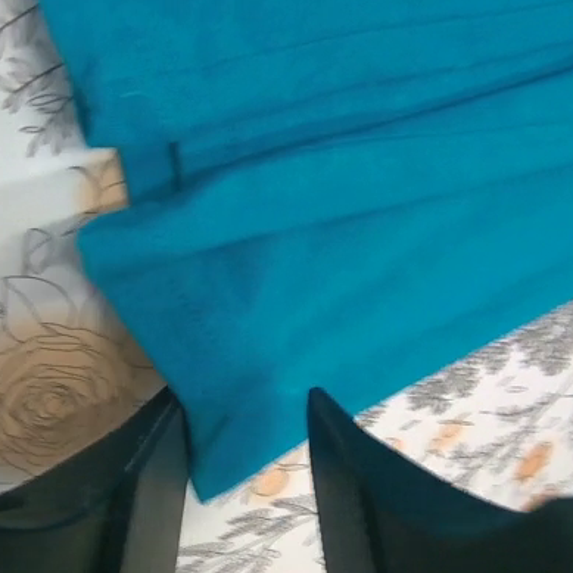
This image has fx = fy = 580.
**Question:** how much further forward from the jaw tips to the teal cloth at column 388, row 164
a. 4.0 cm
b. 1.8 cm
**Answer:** a

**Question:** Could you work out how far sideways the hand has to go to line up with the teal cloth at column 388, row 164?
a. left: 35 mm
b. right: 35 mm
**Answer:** b

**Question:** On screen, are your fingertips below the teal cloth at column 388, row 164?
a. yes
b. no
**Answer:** a

